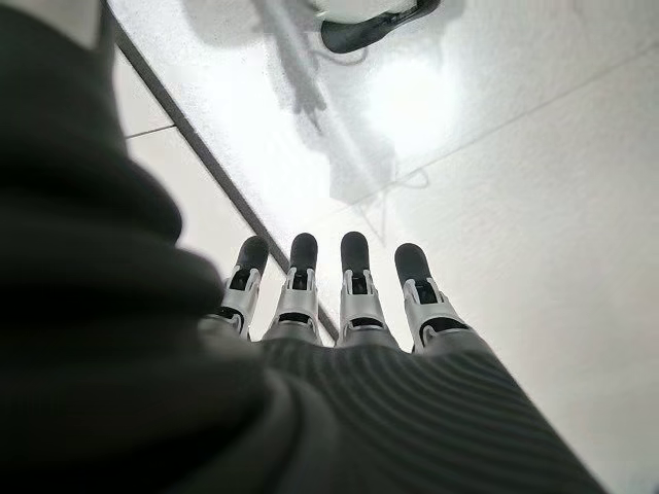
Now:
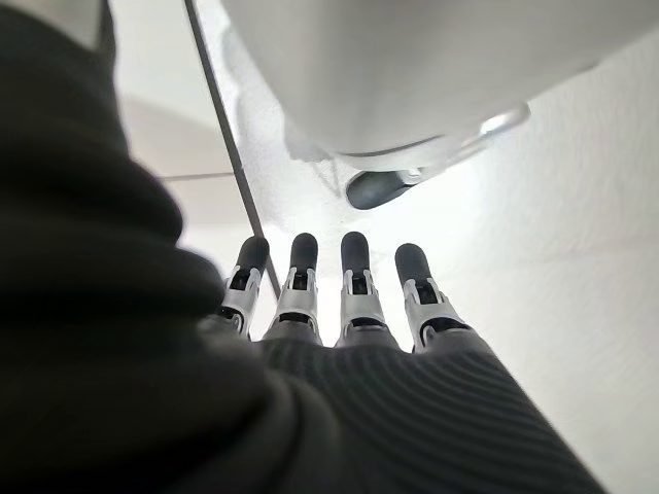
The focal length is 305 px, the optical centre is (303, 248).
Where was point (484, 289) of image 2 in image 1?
[456, 161]
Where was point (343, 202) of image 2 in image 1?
[290, 113]
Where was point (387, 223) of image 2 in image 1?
[341, 122]
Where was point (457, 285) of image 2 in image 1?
[428, 165]
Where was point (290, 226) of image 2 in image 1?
[248, 157]
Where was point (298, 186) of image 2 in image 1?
[240, 111]
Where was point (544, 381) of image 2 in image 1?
[537, 235]
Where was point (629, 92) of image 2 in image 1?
out of view
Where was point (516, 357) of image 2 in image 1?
[504, 220]
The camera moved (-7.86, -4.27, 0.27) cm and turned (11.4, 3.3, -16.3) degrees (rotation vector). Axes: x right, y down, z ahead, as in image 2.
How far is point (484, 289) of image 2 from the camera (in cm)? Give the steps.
Same point in image 1: (456, 161)
Lens distortion: small
With the camera's turn undone = (456, 161) rotated by (-11.4, -3.3, 16.3) degrees = (441, 266)
Shift in x = 441 - 484 = -43 px
Pixels from centre = 441 - 303 = 138 px
Depth = (focal length * move right - pixels from centre * move ahead) / shift = (305 * (-7.86) - 138 * 0.27) / (-43) = (-2397.3 - 37.26) / (-43) = -2434.56 / (-43) = 56.6 cm
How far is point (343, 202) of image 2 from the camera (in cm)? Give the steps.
Same point in image 1: (290, 113)
Lens distortion: small
With the camera's turn undone = (290, 113) rotated by (-11.4, -3.3, 16.3) degrees = (302, 179)
Shift in x = 302 - 343 = -41 px
Pixels from centre = 302 - 303 = -1 px
Depth = (focal length * move right - pixels from centre * move ahead) / shift = (305 * (-7.86) - (-1) * 0.27) / (-41) = (-2397.3 - (-0.27)) / (-41) = -2397.03 / (-41) = 58.5 cm
